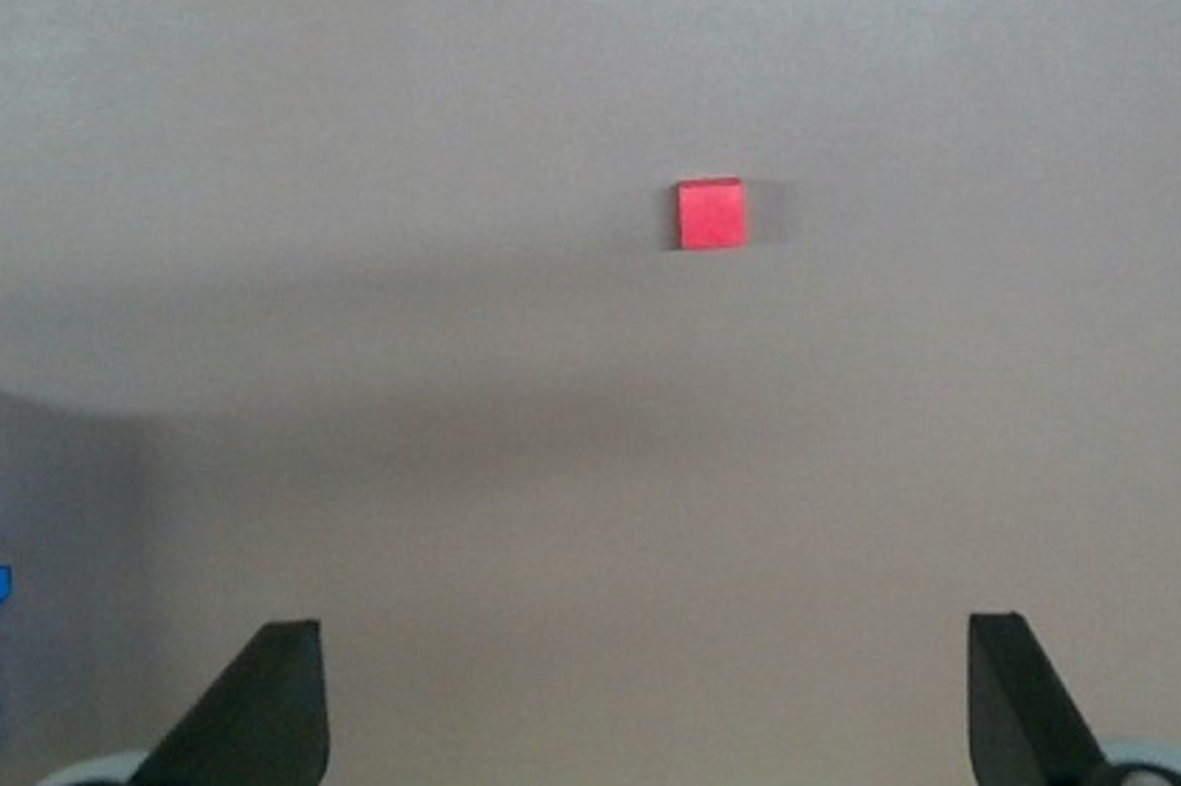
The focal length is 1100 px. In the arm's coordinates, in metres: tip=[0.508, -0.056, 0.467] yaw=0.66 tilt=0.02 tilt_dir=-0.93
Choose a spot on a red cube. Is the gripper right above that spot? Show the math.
Red cube: at (708, 204)
Where the gripper would land: (693, 235)
Gap right in the image ≈ 0.008 m
Gap up in the image ≈ 0.017 m
Image right, in the arm's axes = (cos(yaw), sin(yaw)) = (cos(0.66), sin(0.66)) = (0.790, 0.613)
Image up, in the arm's axes = (-sin(yaw), cos(yaw)) = (-0.613, 0.790)
Move = gap right × image right + gap up × image up = 0.008 × (0.790, 0.613) + 0.017 × (-0.613, 0.790) = (-0.004, 0.018) m
Goal = tip + move = (0.508, -0.056) + (-0.004, 0.018) = (0.504, -0.038) m
Distance to move = √((-0.004)² + 0.018²) = 0.018 m
Lined up (within 0.02 m)? 0.018 < 0.02, so yes
